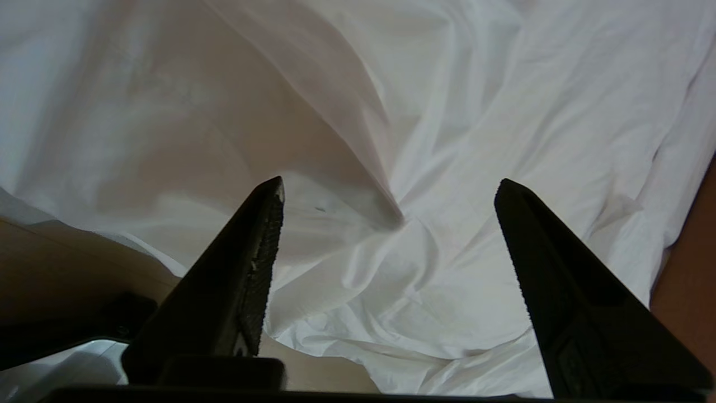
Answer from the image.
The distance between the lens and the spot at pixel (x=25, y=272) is 65.6 centimeters.
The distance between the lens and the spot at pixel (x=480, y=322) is 62.9 centimeters.
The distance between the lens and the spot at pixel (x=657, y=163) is 107.4 centimeters.
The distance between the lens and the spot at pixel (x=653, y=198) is 109.0 centimeters.
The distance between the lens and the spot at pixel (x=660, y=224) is 126.1 centimeters.
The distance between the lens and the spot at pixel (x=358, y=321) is 66.9 centimeters.
